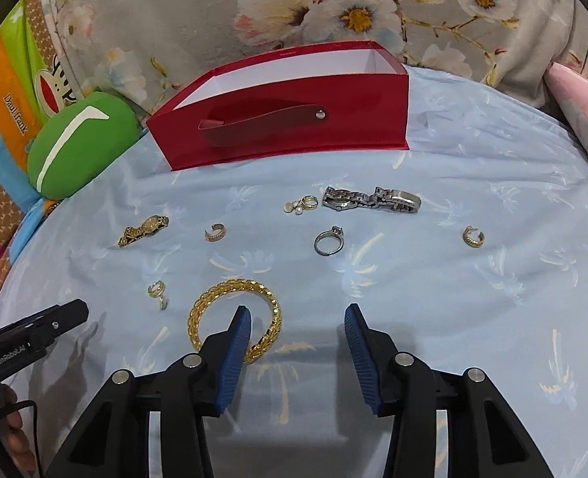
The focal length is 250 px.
which farther the spot at [260, 361] vs the spot at [313, 95] = spot at [313, 95]
depth at the spot at [479, 260] (cm) = 14.0
the spot at [386, 453] depth from viewpoint (cm) = 7.8
distance from camera to the spot at [98, 156] (cm) = 46.2
spatial distance the spot at [98, 156] to the spot at [386, 453] (cm) = 72.3
distance from camera to the spot at [397, 235] (cm) = 17.1
